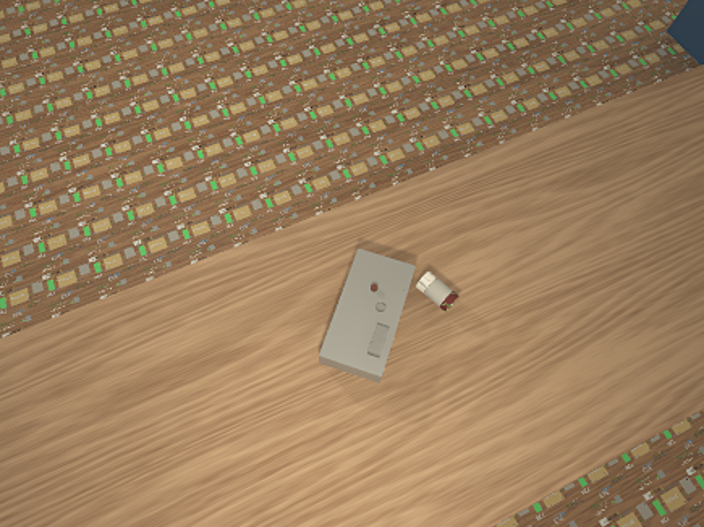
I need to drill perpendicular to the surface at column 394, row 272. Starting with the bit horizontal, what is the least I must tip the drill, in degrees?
90°
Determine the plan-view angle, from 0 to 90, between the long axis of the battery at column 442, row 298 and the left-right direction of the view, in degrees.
43°
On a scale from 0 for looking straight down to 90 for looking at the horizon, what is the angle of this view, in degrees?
26°
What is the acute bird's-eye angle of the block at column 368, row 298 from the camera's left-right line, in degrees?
72°
